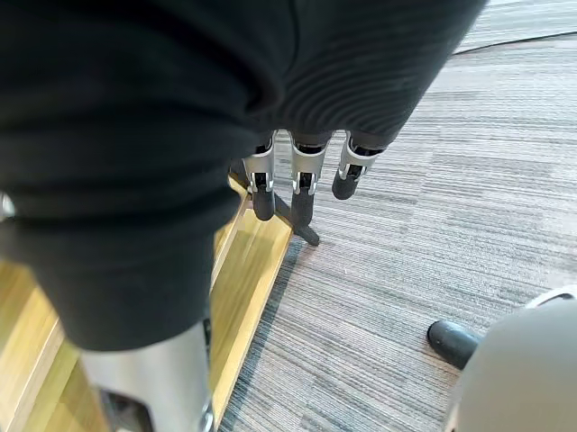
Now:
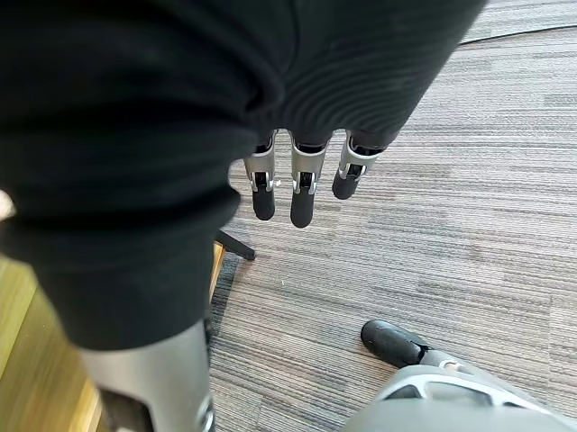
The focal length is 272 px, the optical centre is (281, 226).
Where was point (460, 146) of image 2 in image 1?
[566, 143]
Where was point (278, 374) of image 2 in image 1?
[333, 359]
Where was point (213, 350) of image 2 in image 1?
[270, 326]
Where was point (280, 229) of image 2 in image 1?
[348, 218]
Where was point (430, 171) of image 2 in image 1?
[527, 169]
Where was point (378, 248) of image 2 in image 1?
[456, 247]
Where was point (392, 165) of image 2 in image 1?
[482, 159]
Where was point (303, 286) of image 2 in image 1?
[367, 277]
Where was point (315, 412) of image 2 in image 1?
[368, 402]
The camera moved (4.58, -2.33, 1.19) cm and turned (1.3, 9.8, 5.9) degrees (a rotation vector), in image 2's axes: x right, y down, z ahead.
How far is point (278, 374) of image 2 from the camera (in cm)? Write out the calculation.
In image 1: (333, 359)
Lens distortion: small
Corrected for the turn = (333, 359) rotated by (-1.3, -9.8, -5.9) degrees = (300, 360)
Parallax in x = 300 - 278 = 22 px
Pixels from centre = 300 - 281 = 19 px
Depth = (focal length · move right - pixels from centre · move ahead) / parallax = (272 · 4.58 - 19 · 1.19) / 22 = (1245.76 - 22.61) / 22 = 1223.15 / 22 = 55.6 cm
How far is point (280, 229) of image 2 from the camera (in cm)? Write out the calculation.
In image 1: (348, 218)
Lens distortion: small
Corrected for the turn = (348, 218) rotated by (-1.3, -9.8, -5.9) degrees = (299, 220)
Parallax in x = 299 - 280 = 19 px
Pixels from centre = 299 - 281 = 18 px
Depth = (focal length · move right - pixels from centre · move ahead) / parallax = (272 · 4.58 - 18 · 1.19) / 19 = (1245.76 - 21.42) / 19 = 1224.34 / 19 = 64.4 cm
